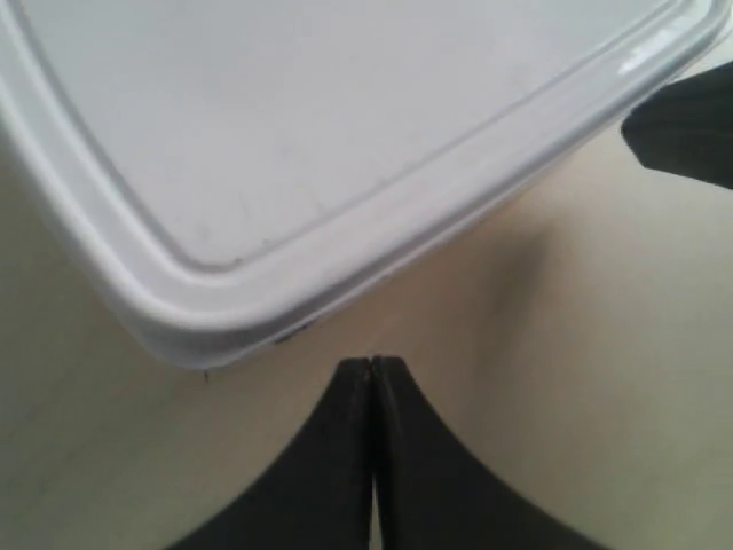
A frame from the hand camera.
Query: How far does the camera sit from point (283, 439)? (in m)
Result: The depth is 0.166 m.
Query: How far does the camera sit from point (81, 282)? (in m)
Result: The depth is 0.172 m.
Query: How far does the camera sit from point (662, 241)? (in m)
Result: The depth is 0.204 m.
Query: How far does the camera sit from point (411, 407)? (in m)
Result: The depth is 0.093 m.
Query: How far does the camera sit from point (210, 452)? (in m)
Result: The depth is 0.162 m.
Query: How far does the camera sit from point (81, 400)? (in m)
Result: The depth is 0.162 m.
